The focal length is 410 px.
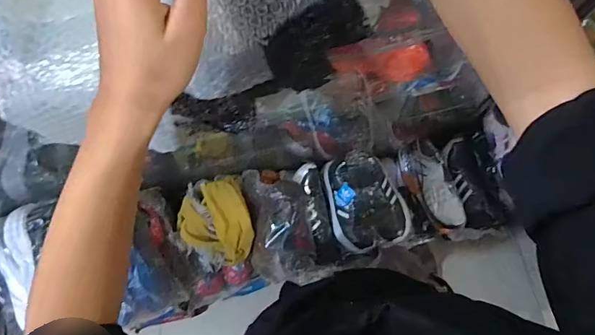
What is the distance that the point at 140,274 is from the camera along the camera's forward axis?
900 millimetres

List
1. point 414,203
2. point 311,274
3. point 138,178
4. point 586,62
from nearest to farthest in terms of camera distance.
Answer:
point 586,62 → point 138,178 → point 311,274 → point 414,203

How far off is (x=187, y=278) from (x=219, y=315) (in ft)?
1.57

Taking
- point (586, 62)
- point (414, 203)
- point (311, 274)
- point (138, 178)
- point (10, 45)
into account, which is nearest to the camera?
point (586, 62)

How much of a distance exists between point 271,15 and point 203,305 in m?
0.94

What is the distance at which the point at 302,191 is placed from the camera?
1.07 m

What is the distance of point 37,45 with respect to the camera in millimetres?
369

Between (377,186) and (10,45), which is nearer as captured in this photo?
(10,45)

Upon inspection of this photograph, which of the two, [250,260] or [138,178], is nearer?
[138,178]

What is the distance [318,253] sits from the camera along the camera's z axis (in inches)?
43.07

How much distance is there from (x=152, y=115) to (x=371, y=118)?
102.7 centimetres

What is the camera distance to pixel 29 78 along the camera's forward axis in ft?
1.22

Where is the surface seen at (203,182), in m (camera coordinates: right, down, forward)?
(-0.230, 0.036, 1.014)

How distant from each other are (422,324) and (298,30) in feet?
0.95

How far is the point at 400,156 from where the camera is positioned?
1.18 m

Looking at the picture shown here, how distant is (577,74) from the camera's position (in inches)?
9.50

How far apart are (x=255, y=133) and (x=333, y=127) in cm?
22.0

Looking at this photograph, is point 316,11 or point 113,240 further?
point 316,11

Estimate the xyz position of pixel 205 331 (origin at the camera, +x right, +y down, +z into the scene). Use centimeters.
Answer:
(-30.8, 54.5, 139.9)

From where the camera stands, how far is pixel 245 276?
1073 mm

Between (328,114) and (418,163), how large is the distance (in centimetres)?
28.3

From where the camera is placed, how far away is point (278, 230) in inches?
40.36

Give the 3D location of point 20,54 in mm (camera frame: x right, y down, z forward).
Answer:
(-253, -103, 372)
